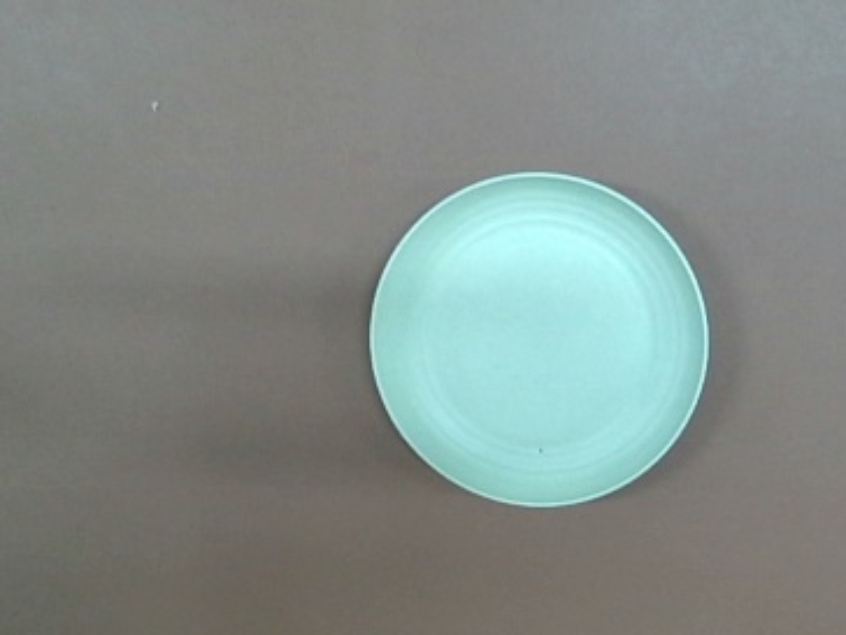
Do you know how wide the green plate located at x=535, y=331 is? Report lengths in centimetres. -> Approximately 22.5 cm
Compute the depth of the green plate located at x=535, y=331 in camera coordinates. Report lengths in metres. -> Approximately 0.612 m
